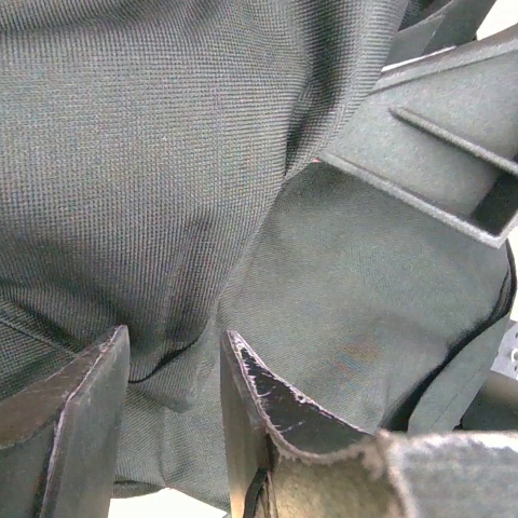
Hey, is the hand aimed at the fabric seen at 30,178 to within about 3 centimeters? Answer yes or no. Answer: no
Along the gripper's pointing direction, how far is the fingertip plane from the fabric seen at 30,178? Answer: ~0.8 centimeters
